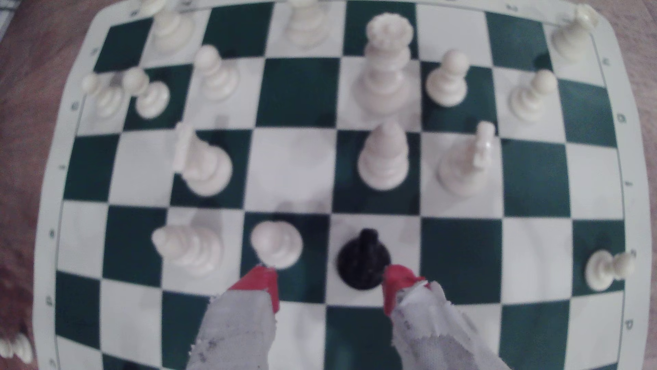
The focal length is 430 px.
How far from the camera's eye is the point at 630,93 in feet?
0.617

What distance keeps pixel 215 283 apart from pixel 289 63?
0.108m

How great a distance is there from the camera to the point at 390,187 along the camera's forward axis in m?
0.175

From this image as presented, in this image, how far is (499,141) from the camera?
0.182m

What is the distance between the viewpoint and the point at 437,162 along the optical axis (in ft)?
0.591

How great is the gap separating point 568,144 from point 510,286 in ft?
0.253

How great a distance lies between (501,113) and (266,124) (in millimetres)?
110

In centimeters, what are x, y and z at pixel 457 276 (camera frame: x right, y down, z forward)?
(4.7, 3.4, 16.8)

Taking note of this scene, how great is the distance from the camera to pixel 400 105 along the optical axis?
0.181 metres

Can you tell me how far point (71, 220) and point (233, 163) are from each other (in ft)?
0.326

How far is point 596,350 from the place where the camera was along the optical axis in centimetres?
15.5

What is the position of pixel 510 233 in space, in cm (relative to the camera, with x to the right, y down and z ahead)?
(7.2, 1.8, 17.2)

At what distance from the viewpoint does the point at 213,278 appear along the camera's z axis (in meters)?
0.170

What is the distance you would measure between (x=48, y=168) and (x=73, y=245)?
0.054m

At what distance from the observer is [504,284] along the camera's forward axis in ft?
0.545

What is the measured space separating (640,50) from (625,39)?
0.052 feet

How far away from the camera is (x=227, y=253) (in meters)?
0.173

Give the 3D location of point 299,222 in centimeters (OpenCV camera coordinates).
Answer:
(-1.9, 1.2, 17.5)
